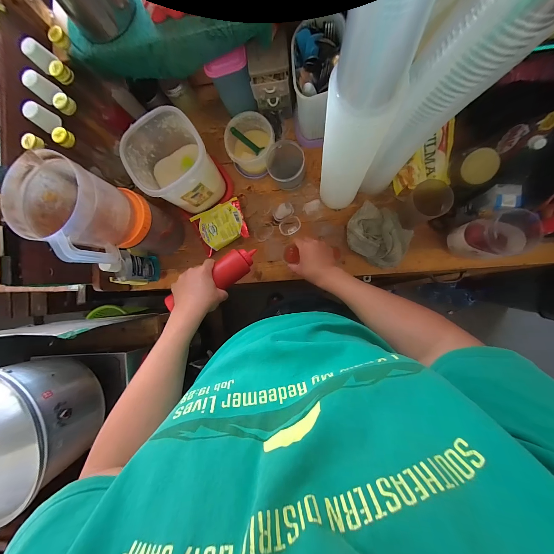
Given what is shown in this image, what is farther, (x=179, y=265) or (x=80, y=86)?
(x=179, y=265)

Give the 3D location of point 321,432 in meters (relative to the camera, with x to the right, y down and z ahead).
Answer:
(0.034, 0.120, 0.185)

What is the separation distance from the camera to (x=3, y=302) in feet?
3.781

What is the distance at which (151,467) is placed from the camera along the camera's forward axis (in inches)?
7.89

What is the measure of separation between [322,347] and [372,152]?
13.31 inches

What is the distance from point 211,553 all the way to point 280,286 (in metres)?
1.054

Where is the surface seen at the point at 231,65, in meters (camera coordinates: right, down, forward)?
(-0.098, -0.452, 0.512)

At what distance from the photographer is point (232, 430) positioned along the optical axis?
0.732 ft

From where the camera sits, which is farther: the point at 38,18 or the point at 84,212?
the point at 38,18

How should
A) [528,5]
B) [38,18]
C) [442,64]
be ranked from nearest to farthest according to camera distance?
1. [528,5]
2. [442,64]
3. [38,18]

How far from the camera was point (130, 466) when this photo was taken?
0.208m

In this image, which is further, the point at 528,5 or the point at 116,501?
the point at 528,5

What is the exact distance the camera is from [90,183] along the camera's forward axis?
0.392 m

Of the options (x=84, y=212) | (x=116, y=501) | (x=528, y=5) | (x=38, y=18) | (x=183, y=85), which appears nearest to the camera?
(x=116, y=501)

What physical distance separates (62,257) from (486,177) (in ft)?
2.480

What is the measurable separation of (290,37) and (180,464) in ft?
2.375

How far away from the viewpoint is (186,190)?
52.7 cm

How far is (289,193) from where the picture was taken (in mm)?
630

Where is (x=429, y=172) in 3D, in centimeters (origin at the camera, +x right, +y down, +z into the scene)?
(34.5, -23.7, 54.1)

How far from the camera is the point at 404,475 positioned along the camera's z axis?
15.5 cm

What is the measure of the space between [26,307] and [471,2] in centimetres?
184.2

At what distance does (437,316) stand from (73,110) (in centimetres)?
69.2

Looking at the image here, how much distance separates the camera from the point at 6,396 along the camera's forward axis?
1.728ft
